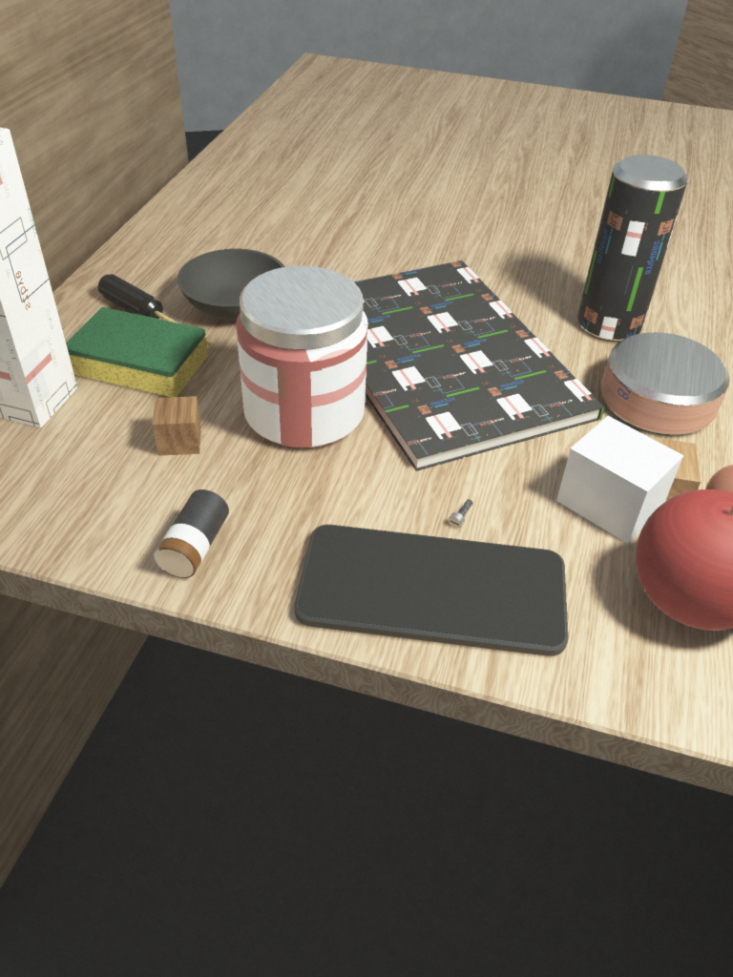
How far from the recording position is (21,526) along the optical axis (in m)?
0.525

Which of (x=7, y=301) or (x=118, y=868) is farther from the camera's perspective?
(x=118, y=868)

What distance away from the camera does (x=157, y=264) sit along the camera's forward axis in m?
0.749

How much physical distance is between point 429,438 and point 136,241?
375 mm

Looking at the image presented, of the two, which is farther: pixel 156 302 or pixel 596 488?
pixel 156 302

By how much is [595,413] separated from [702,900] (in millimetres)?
1011

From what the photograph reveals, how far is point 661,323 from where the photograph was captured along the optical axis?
27.81 inches

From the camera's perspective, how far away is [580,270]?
0.764 m

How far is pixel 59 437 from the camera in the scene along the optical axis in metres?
0.584

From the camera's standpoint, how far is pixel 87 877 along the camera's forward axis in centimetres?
127.7

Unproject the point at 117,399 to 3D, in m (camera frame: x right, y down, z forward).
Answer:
(-0.180, -0.065, 0.615)

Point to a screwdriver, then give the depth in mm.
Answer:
(133, 299), 678 mm

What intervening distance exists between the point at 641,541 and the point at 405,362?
0.241 metres

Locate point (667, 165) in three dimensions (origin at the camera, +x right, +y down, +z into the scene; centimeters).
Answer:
(21.7, -23.3, 61.1)

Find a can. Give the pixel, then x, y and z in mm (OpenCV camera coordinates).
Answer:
(664, 383), at (208, -73, 591)

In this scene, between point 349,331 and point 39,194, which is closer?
point 349,331

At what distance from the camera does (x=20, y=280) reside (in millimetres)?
530

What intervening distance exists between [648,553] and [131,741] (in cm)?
118.5

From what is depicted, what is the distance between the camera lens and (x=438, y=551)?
50.9 cm
